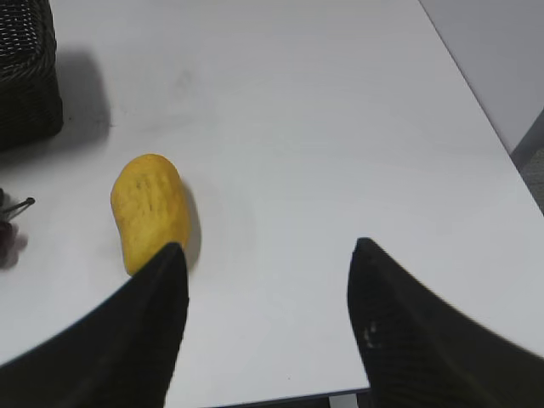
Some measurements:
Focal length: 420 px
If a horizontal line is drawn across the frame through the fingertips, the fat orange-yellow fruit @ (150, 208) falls above it.
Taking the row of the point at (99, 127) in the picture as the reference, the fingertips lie below it.
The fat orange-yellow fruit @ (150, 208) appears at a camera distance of 0.337 meters.
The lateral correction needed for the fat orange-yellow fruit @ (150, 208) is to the left.
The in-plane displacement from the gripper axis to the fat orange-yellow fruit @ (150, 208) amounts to 0.093 meters to the left and 0.081 meters down.
